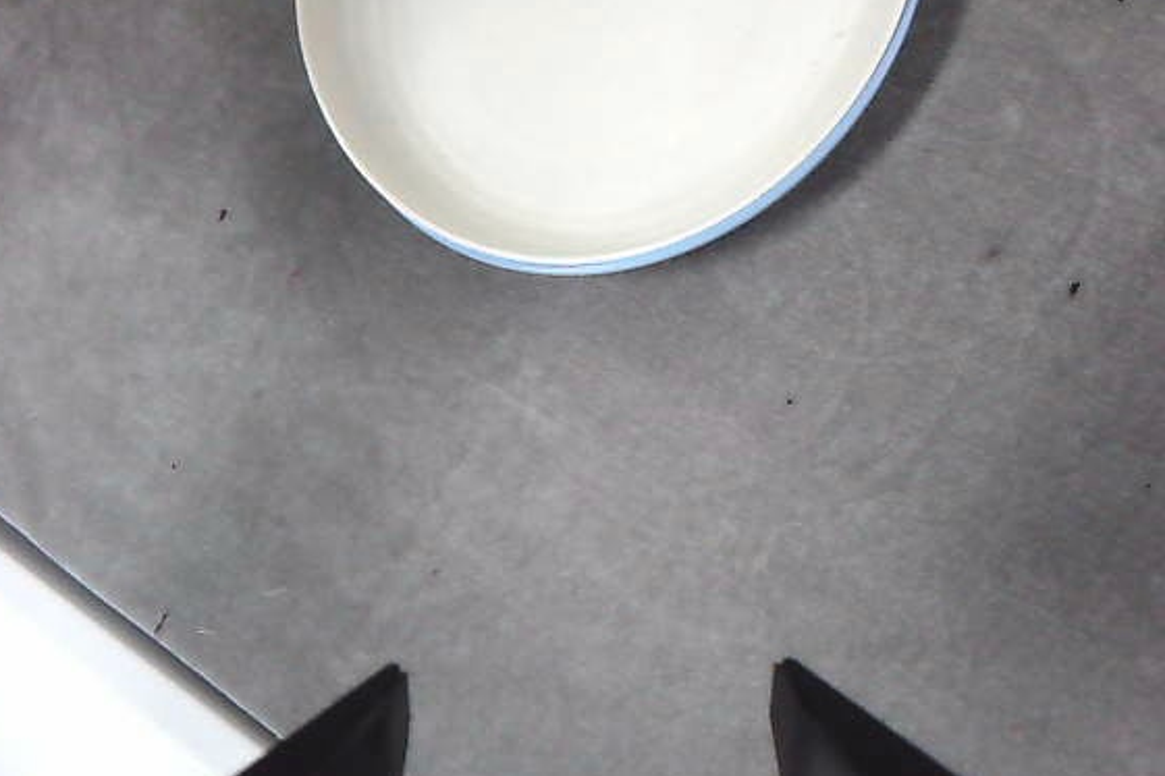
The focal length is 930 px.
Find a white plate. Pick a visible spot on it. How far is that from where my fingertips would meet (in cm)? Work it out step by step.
Where the fingertips would meet: at (593, 694), depth ≈ 12.3 cm
White plate: at (553, 121), depth ≈ 31.7 cm
Forward = object depth - fingertip depth = 31.7 - 12.3 = 19.4 cm
Right of the fingertips ≈ -1.2 cm
Down from the fingertips ≈ -14.8 cm
Total distance = √(forward² + right² + down²) = √(19.4² + (-1.2)² + (-14.8)²) = 24.4 cm
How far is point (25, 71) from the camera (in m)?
0.409
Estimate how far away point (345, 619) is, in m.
0.332
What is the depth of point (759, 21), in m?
0.297
